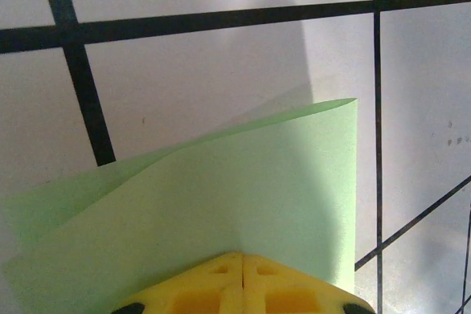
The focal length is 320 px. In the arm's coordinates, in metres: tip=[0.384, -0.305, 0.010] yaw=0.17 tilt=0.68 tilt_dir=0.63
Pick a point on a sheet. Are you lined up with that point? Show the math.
Sheet: at (219, 193)
Going straight down, the gripper lands at: (236, 268)
Error right in the image: about -0.007 m
Error up in the image: about 0.025 m
Image right, in the arm's axes = (cos(yaw), sin(yaw)) = (cos(0.17), sin(0.17)) = (0.986, 0.169)
Image up, in the arm's axes = (-sin(yaw), cos(yaw)) = (-0.169, 0.986)
Move = error right * image right + error up * image up = -0.007 * (0.986, 0.169) + 0.025 * (-0.169, 0.986) = (-0.011, 0.023) m
New position = tip + move = (0.384, -0.305) + (-0.011, 0.023) = (0.373, -0.282) m
Length of the move = sqrt((-0.011)^2 + 0.023^2) = 0.025 m
Lined up (within 0.02 m)? 0.025 >= 0.02, so no
